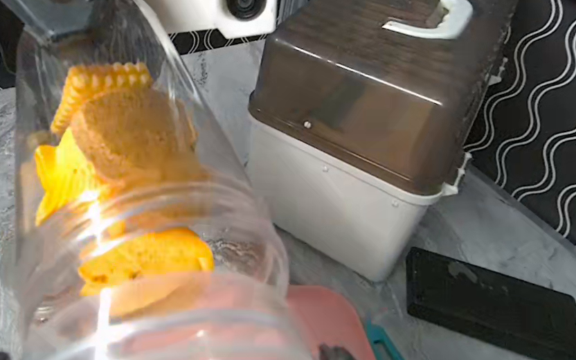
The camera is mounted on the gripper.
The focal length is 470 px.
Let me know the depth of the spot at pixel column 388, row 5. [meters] 0.502 m
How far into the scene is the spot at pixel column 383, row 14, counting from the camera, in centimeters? 48.2 cm
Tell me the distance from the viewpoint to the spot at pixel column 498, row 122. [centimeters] 69.6 cm
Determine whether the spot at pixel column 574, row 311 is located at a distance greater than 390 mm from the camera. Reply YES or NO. YES
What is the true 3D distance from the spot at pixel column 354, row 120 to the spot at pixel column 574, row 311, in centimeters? 27.0 cm
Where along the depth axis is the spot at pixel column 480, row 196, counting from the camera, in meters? 0.665 m
